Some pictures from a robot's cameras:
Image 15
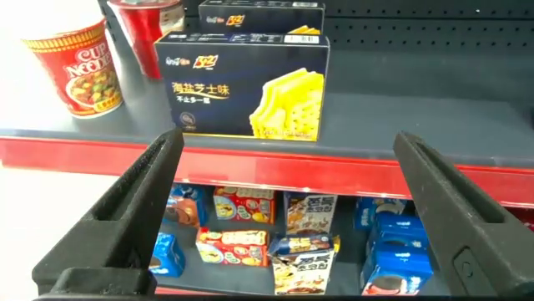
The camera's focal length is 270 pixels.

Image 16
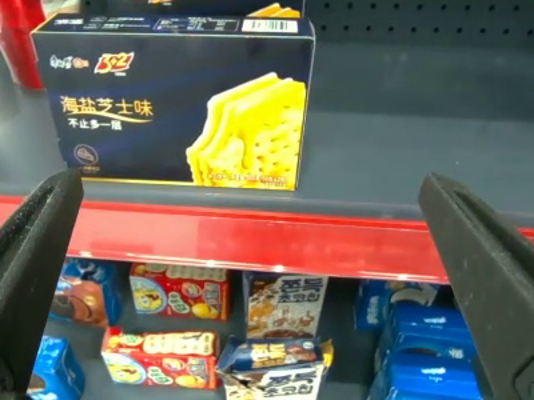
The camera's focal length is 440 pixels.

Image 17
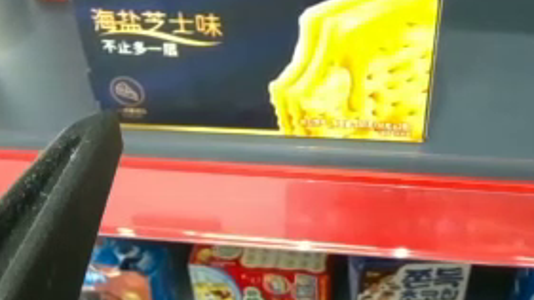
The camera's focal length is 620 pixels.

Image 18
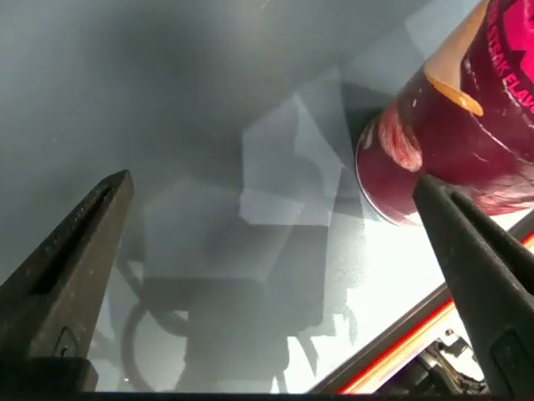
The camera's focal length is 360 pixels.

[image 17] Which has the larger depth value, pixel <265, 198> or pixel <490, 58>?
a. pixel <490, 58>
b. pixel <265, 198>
a.
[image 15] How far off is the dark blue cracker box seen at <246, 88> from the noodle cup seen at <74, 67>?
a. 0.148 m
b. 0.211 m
b.
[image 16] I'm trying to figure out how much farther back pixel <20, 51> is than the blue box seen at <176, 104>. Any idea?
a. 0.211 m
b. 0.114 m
b.
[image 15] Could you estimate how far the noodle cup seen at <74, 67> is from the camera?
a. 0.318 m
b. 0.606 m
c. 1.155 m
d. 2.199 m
a.
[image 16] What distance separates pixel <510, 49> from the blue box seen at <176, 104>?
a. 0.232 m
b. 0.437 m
b.
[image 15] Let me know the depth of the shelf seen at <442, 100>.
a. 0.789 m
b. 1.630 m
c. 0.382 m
c.
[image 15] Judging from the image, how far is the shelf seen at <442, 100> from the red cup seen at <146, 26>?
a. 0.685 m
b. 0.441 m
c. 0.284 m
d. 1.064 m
b.
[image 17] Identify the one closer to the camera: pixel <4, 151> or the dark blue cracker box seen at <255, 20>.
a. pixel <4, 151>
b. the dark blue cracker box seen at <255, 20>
b.
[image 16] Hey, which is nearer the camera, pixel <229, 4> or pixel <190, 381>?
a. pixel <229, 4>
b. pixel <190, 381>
a.
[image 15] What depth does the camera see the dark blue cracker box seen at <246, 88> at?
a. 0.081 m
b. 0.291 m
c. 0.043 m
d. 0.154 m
b.
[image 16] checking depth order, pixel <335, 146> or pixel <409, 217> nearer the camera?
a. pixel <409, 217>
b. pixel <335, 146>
a.
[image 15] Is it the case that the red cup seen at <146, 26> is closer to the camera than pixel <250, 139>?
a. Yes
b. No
b.
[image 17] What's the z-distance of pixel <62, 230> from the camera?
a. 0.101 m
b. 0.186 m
a.
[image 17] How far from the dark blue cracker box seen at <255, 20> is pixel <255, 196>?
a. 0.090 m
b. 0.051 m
a.
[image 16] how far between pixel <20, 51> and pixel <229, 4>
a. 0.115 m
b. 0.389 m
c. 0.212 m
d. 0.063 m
c.
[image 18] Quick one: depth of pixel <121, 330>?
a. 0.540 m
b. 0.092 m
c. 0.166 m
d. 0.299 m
c.
